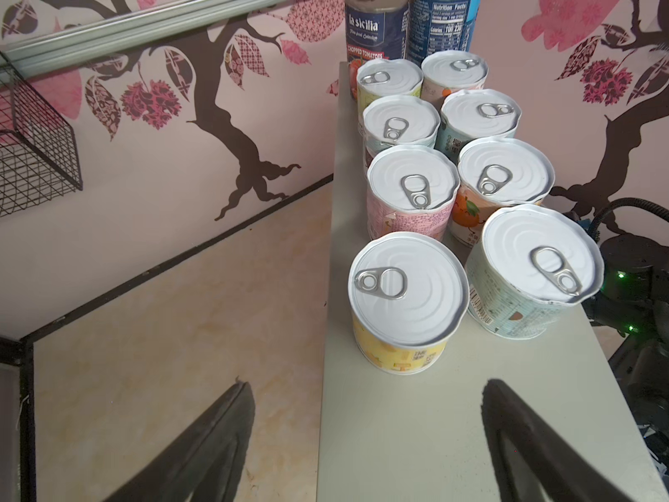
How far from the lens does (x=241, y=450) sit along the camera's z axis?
0.308ft

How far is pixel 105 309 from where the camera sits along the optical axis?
2.215ft

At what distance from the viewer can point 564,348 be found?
19.5 cm

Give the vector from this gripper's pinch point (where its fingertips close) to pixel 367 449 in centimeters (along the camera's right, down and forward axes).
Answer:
(1.2, 7.2, 8.9)

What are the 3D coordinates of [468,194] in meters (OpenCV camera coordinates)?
(0.108, -0.043, 0.213)

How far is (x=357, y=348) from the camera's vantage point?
0.714 ft

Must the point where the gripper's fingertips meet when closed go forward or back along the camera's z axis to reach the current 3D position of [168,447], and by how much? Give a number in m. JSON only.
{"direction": "back", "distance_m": 0.024}

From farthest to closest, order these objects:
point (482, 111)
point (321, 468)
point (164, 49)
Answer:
1. point (164, 49)
2. point (482, 111)
3. point (321, 468)

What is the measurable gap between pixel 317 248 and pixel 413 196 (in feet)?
1.614

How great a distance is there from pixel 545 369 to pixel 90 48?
0.645m

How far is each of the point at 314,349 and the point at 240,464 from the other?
1.613 feet

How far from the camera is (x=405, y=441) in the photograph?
0.183m

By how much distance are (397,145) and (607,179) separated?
64.5cm

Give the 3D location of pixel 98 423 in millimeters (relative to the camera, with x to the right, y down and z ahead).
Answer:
(-412, 284, 557)

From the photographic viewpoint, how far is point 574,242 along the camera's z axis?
0.565ft

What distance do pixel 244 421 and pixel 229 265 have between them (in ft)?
2.093

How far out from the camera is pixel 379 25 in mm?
299

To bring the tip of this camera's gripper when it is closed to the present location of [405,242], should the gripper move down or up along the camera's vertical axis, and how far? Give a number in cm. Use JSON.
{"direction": "up", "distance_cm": 5.3}

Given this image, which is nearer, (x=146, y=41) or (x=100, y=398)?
(x=146, y=41)

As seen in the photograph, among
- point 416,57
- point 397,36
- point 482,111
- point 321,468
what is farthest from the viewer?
point 416,57

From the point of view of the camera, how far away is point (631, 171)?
0.516 meters

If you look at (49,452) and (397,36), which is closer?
(397,36)

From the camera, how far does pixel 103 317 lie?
0.666m

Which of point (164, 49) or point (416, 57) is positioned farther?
point (164, 49)

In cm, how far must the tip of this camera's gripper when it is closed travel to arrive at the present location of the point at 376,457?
11.5

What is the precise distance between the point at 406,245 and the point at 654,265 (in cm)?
31.9

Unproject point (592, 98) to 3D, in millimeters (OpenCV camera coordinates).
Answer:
(538, -296, 515)
